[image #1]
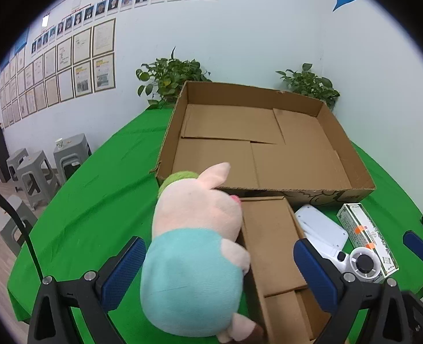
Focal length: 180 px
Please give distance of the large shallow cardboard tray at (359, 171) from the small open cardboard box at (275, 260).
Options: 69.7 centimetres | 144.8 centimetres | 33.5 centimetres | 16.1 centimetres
33.5 centimetres
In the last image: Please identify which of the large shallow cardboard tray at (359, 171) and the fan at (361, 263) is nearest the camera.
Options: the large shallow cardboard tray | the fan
the fan
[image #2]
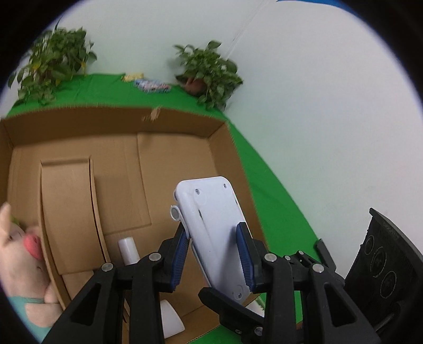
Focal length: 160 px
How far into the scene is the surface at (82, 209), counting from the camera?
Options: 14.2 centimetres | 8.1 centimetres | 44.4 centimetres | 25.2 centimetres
14.2 centimetres
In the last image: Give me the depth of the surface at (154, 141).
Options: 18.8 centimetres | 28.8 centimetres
28.8 centimetres
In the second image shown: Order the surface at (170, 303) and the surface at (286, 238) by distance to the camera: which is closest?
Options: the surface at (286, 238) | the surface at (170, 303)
the surface at (170, 303)
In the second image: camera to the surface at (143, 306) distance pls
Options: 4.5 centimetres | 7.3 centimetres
4.5 centimetres
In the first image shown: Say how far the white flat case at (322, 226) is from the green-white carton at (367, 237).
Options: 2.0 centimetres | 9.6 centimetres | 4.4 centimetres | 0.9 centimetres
9.6 centimetres
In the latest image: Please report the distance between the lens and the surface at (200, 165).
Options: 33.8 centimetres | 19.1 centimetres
33.8 centimetres
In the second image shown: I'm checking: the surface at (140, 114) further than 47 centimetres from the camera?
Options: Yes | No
No
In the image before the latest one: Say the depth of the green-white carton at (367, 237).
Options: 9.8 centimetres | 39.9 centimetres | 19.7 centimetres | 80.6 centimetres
19.7 centimetres
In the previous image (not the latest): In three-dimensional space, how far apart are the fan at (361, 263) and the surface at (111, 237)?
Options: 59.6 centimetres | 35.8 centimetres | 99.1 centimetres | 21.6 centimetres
35.8 centimetres
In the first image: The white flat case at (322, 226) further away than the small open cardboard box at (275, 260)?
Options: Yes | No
Yes
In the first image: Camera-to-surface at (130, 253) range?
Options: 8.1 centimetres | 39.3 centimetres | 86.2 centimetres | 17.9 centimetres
8.1 centimetres
